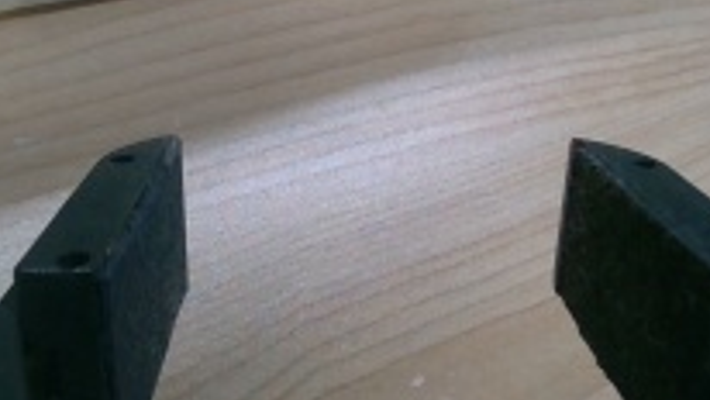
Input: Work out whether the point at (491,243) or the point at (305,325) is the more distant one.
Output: My answer is the point at (491,243).
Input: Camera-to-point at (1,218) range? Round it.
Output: About 5 inches from the camera.
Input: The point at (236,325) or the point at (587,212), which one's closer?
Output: The point at (587,212) is nearer.
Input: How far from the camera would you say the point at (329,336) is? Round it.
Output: I'd estimate 6 inches.
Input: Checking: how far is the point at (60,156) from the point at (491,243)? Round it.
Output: Estimated: 4 inches.
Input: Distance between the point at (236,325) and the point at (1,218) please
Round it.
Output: 2 inches or so.
